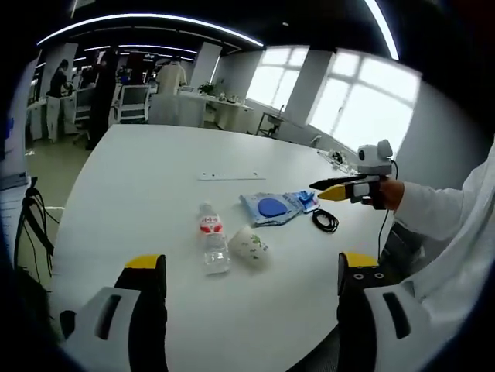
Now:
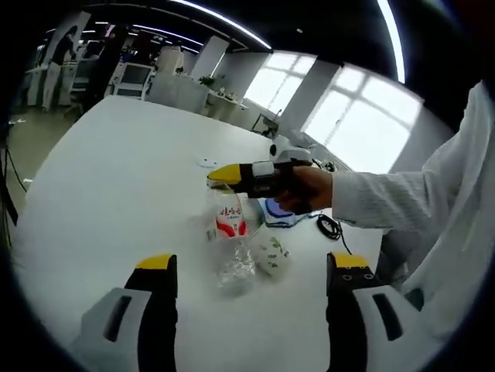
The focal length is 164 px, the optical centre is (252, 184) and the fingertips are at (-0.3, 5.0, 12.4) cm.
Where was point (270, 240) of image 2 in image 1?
[250, 237]
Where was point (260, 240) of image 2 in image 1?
[241, 238]
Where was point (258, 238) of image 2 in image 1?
[240, 236]
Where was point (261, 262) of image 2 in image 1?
[245, 255]
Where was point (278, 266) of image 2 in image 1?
[258, 258]
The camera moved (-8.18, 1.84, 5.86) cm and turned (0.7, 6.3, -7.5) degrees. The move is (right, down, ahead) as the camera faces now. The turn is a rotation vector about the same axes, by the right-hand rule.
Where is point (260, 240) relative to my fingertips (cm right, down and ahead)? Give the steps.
Match in image 1: (241, 238)
Lens distortion: small
With the camera's turn undone = (241, 238) rotated by (-0.7, -6.3, 7.5) degrees = (215, 238)
Shift in x = 215 − 260 = -45 px
Pixels from centre = 215 − 252 = -37 px
Depth = (focal length × move right − pixels from centre × move ahead) / shift = (164 × (-8.18) − (-37) × 5.86) / (-45) = (-1341.52 − (-216.82)) / (-45) = -1124.7 / (-45) = 25.0 cm
Right of the camera ≈ 1.3 cm
Down from the camera ≈ 8.8 cm
From the fingertips = (right, down, depth) − fingertips = (1.3, 8.8, 25.0) − (-0.3, 5.0, 12.4) = (1.6, 3.8, 12.6) cm
Is that point where the fingertips would close? no
